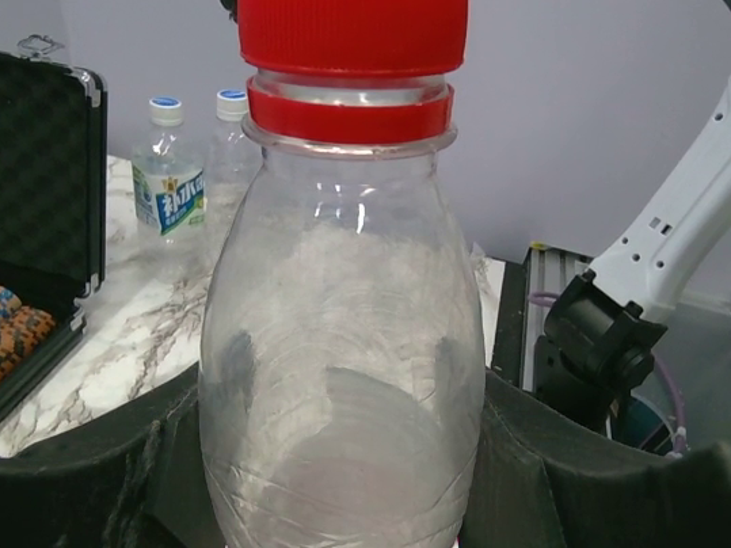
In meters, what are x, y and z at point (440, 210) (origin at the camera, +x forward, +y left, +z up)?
(0.087, -0.012, 0.010)

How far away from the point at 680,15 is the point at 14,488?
2.384ft

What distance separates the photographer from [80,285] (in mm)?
510

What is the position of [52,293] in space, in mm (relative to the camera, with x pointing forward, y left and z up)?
(505, 299, -19)

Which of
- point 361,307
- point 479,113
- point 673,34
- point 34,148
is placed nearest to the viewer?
point 361,307

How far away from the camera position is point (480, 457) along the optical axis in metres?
0.095

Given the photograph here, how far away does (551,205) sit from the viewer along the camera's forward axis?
738mm

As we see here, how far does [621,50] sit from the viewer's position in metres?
0.618

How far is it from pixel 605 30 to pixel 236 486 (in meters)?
0.680

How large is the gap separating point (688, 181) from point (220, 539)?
1.346 ft

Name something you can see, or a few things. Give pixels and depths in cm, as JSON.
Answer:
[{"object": "bottle", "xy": [338, 361], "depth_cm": 8.1}, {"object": "red cap", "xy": [351, 15], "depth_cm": 6.3}]

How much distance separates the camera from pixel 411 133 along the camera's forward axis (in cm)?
7.3

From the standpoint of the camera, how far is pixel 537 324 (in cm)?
63.8

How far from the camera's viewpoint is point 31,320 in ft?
1.532

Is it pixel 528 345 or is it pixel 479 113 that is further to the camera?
pixel 479 113

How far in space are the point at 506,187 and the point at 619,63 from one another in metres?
0.202

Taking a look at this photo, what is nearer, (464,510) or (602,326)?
(464,510)

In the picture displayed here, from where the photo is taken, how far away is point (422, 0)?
0.209 ft
